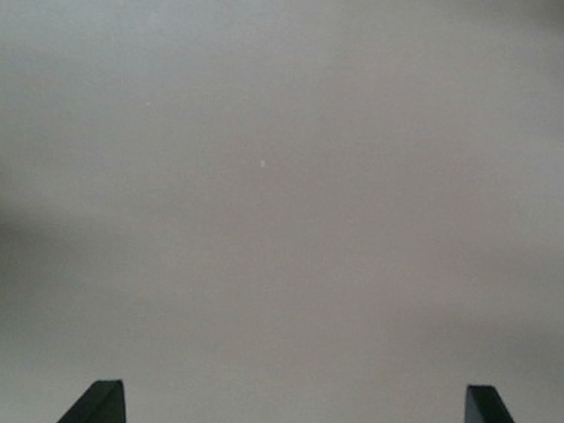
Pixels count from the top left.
### Find the distance between the surface at column 376, row 369 and the camera.
Estimated at 62 cm.

### Does the surface at column 253, row 39 sit beyond the 120 cm mark from the camera? Yes or no?
No.

### How far is it from the surface at column 243, row 60 over to the surface at column 141, row 66?
Roughly 10 cm.

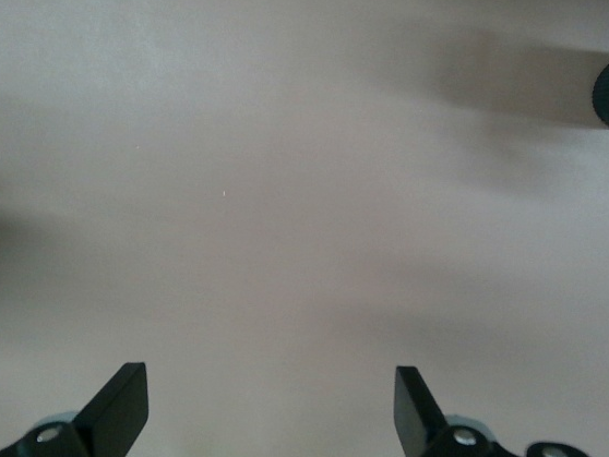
### Find the distance between the surface at column 120, row 98 and the camera.
Estimated at 55 cm.

### Does the surface at column 432, row 212 sit beyond the 30 cm mark from the camera? Yes or no?
Yes.

### How far is it from the surface at column 432, row 212 over to the surface at column 262, row 290?
Roughly 26 cm.

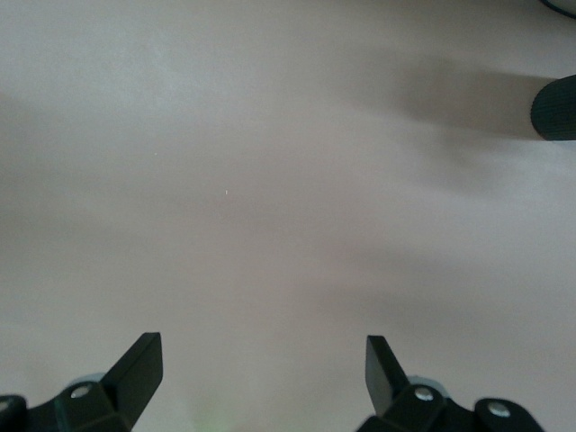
### Find the distance between the surface at column 211, row 391 and the camera.
Estimated at 65 cm.

### Does the surface at column 143, row 401 sit beyond the 20 cm mark from the camera? Yes or no?
No.

### How far is it from the surface at column 470, row 385 over to the surface at column 499, row 76?
Roughly 55 cm.

